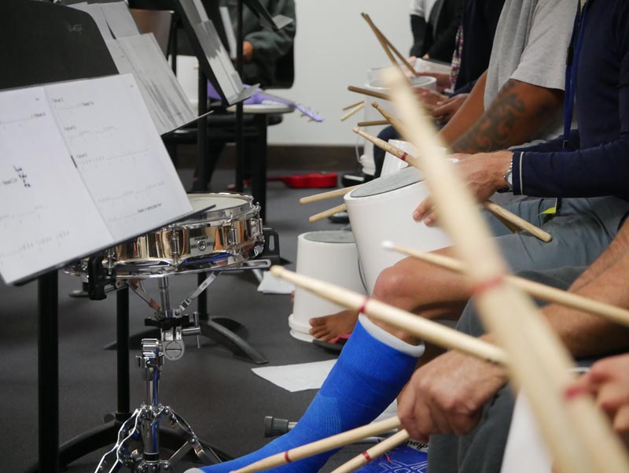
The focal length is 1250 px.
Which is farther away in this picture, the snare drum @ x=195, y=238 or the drumstick @ x=397, y=318?
The snare drum.
Which is farther away in this picture, the drum stand @ x=149, y=426 or point x=321, y=352?
Point x=321, y=352.
Which is farther away in this picture, point x=196, y=357 or point x=46, y=238?
Point x=196, y=357.
Can you tell how far the sheet music @ x=119, y=153 is from the camera, in m?
2.21 metres.
At what distance from the camera does point x=460, y=293 appear, in m?
2.27 metres.
How far is the drum stand @ x=149, y=426 to the sheet music @ x=119, y=153, in m?
0.52 metres.
